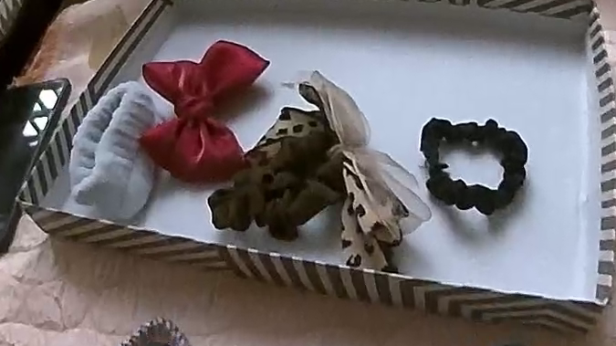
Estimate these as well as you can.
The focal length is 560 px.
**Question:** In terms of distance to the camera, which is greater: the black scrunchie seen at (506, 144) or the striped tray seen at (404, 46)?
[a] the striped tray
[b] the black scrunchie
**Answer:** [a]

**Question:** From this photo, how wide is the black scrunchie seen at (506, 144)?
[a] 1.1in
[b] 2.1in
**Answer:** [b]

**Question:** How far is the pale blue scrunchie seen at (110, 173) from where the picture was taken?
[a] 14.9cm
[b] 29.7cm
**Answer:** [b]

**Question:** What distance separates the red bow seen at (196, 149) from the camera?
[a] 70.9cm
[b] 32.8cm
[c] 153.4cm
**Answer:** [b]

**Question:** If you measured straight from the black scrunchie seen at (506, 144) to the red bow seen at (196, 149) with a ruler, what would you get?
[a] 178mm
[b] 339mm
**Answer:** [a]

